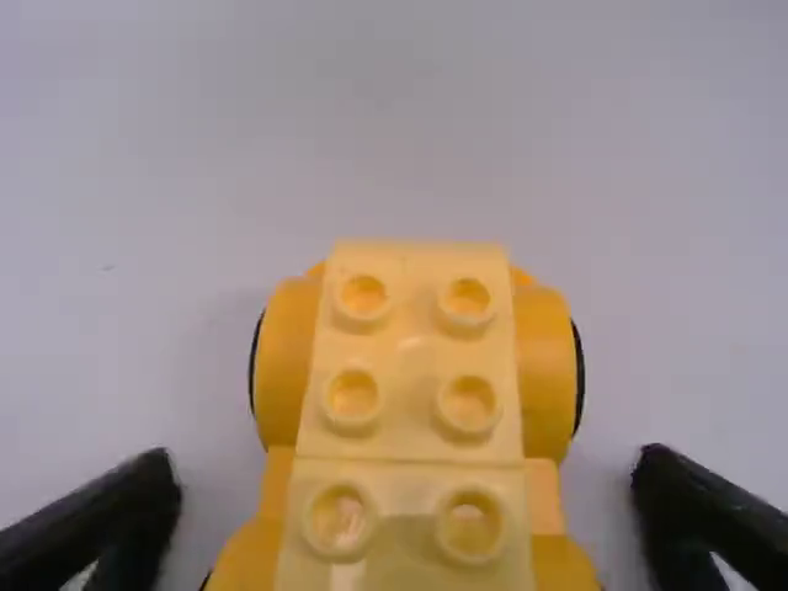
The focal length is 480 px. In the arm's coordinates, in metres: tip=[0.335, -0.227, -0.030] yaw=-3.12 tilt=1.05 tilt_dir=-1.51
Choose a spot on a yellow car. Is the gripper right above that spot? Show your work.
Yellow car: pixel (414, 406)
Where the gripper would land: (407, 474)
Gap right in the image ≈ 0.003 m
Gap up in the image ≈ 0.002 m
Image right, in the arm's axes = (cos(yaw), sin(yaw)) = (cos(-3.12), sin(-3.12)) = (-1.000, -0.022)
Image up, in the arm's axes = (-sin(yaw), cos(yaw)) = (0.022, -1.000)
Move = gap right × image right + gap up × image up = 0.003 × (-1.000, -0.022) + 0.002 × (0.022, -1.000) = (-0.003, -0.002) m
New position = tip + move = (0.335, -0.227) + (-0.003, -0.002) = (0.332, -0.229) m
Distance to move = √((-0.003)² + (-0.002)²) = 0.004 m
Lined up (within 0.02 m)? 0.004 < 0.02, so yes
